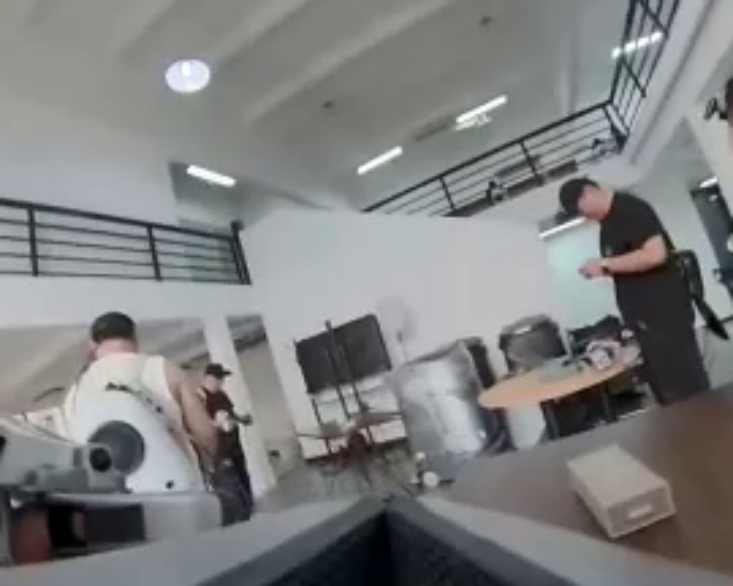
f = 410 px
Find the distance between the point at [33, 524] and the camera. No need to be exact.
It's 17 centimeters away.
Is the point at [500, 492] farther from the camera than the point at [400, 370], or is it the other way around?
The point at [400, 370] is farther.
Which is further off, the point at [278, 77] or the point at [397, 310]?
The point at [278, 77] lies farther out.
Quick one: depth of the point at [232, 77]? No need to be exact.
Roughly 556 centimeters.
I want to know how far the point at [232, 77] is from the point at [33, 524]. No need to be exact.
It's about 659 centimeters.
